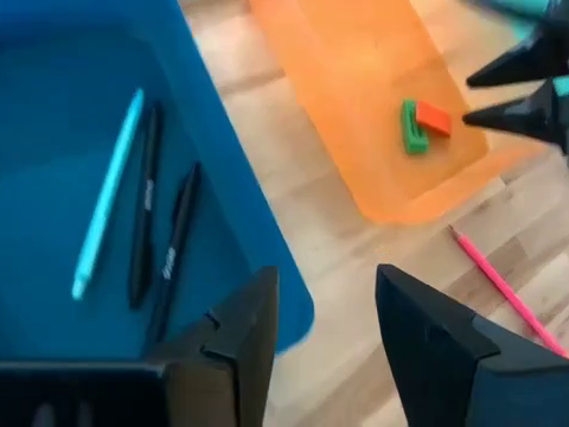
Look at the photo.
If the robot picked up the thin blue pen at (95, 236), it would carry it to the green eraser by moving it to the right in the frame.
Vertical direction in the photo, the thin blue pen at (95, 236) to the orange bin at (360, 59): up.
The side of the image the blue bin at (33, 67) must move toward to reach the green eraser is the right.
Which way the black pen at (142, 265) moves to reach the blue bin at (33, 67), left or right in the image: left.
